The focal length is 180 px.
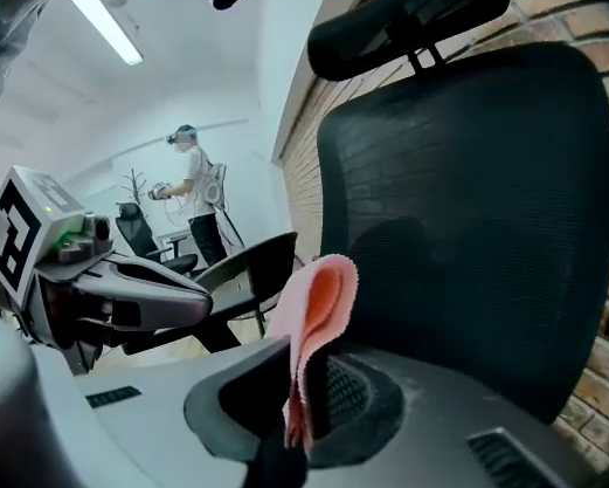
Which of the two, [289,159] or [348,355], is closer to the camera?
[348,355]

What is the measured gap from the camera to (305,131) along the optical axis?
1.14m

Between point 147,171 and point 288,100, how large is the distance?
2.38 m

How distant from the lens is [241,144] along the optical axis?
2212mm

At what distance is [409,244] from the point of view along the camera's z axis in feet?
0.80

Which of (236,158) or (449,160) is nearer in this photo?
(449,160)

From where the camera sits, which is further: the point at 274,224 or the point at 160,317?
the point at 274,224

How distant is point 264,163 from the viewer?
2343 millimetres

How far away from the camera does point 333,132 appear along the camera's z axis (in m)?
0.36

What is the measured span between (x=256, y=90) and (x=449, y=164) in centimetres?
299.7

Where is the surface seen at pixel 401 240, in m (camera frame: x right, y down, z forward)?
(0.151, -0.006, 0.256)

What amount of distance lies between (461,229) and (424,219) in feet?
0.17

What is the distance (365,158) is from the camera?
31.2 centimetres

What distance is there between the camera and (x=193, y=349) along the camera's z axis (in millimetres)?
974

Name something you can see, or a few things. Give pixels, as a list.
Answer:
- cloth (319, 299)

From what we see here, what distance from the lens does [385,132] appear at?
0.28 metres

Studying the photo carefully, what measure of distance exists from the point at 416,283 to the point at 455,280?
0.183ft

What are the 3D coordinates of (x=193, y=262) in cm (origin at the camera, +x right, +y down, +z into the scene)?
(-110.9, 18.6, 157.6)
